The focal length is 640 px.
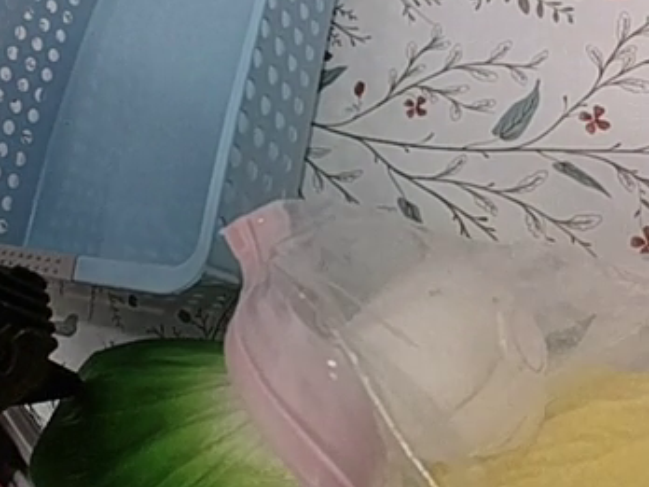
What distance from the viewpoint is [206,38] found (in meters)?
0.366

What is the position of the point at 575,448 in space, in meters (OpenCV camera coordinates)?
(0.092, 0.077, 0.216)

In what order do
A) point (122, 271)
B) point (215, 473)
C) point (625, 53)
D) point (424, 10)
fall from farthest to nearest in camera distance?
point (424, 10) → point (625, 53) → point (122, 271) → point (215, 473)

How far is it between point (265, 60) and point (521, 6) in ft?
0.450

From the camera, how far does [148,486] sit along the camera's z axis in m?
0.219

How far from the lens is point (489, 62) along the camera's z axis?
0.970 ft

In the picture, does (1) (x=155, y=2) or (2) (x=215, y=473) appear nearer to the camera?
(2) (x=215, y=473)

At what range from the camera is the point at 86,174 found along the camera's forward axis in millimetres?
374

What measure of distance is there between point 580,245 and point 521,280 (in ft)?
0.104

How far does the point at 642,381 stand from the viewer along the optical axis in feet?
0.728

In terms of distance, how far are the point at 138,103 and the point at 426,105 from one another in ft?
0.586

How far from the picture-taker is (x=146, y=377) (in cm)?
23.8

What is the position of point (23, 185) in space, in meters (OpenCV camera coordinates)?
(-0.194, -0.035, 0.377)

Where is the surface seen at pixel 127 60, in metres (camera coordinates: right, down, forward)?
(-0.128, -0.116, 0.387)

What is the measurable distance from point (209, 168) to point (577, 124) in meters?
0.191

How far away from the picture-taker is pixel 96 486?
229mm

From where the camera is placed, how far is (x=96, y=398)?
24.6 centimetres

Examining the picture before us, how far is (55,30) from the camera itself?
38.7 cm

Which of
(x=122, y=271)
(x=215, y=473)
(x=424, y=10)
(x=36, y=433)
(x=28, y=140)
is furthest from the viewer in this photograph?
(x=28, y=140)

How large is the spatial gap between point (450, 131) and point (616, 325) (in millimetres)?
119

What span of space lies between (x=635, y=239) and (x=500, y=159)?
0.235ft

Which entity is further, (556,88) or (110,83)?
(110,83)

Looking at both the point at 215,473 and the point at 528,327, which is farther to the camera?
the point at 528,327
